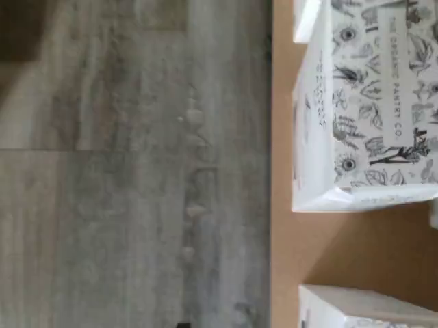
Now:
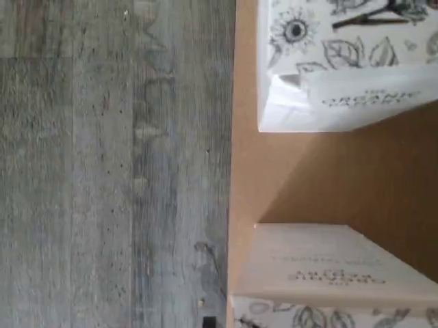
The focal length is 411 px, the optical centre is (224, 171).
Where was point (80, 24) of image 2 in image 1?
[144, 126]
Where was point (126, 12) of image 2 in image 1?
[180, 118]
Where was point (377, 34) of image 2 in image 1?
[394, 168]
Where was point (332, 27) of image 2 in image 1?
[369, 163]
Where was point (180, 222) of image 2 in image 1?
[222, 285]
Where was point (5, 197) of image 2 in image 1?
[76, 265]
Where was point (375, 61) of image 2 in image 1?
[393, 182]
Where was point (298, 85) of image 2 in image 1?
[350, 192]
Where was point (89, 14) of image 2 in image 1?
[152, 119]
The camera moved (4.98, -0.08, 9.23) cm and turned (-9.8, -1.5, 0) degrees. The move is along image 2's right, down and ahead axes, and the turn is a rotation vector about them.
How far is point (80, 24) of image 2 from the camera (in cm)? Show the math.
In image 1: (144, 126)
Lens distortion: small
Corrected for the turn = (144, 126) rotated by (9.8, 1.5, 0) degrees = (153, 53)
Shift in x = 153 - 80 = 73 px
Pixels from centre = 153 - 224 = -71 px
Depth = (focal length * move right - pixels from centre * move ahead) / shift = (411 * 4.98 - (-71) * 9.23) / 73 = (2046.78 - (-655.33)) / 73 = 2702.11 / 73 = 37.0 cm
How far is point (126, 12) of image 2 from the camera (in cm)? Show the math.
In image 1: (180, 118)
Lens distortion: small
Corrected for the turn = (180, 118) rotated by (9.8, 1.5, 0) degrees = (189, 44)
Shift in x = 189 - 126 = 63 px
Pixels from centre = 189 - 224 = -35 px
Depth = (focal length * move right - pixels from centre * move ahead) / shift = (411 * 4.98 - (-35) * 9.23) / 63 = (2046.78 - (-323.05)) / 63 = 2369.83 / 63 = 37.6 cm
